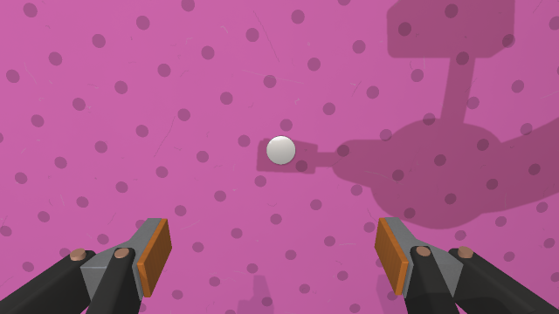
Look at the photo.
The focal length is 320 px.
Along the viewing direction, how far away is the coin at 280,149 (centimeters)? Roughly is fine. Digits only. 26
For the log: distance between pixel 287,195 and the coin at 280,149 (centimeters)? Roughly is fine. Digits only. 4
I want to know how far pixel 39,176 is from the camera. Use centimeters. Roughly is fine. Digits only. 26
